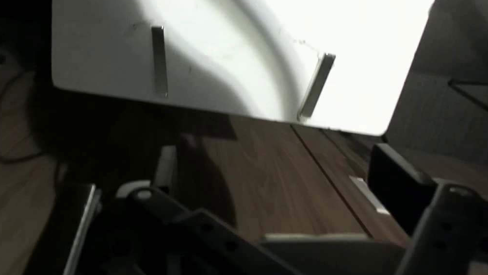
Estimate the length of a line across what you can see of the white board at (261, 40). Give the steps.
Actual span ≈ 30.0 cm
Edge pixels: (52, 40), (418, 40)
Span in the image = 418 - 52 = 366 px
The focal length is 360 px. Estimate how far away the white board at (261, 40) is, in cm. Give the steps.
Depth = focal length × actual span / span in the image = 360 × 30.0 / 366 = 29.5 cm
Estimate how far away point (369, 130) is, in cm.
30.3
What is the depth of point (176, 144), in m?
0.778
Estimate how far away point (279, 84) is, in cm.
30.2
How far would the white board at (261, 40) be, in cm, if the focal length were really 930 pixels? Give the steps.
Depth = focal length × actual span / span in the image = 930 × 30.0 / 366 = 76.2 cm
